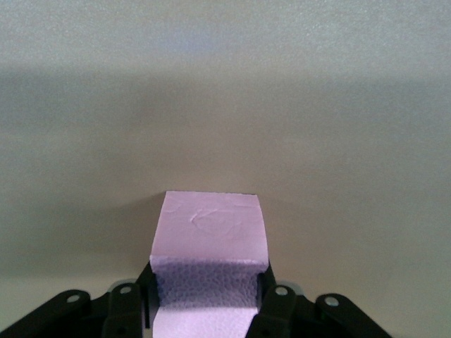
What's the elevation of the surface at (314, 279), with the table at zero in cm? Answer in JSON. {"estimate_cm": 0.0}
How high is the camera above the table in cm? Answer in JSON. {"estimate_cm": 16.0}
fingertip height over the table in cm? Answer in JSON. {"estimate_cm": 3.4}
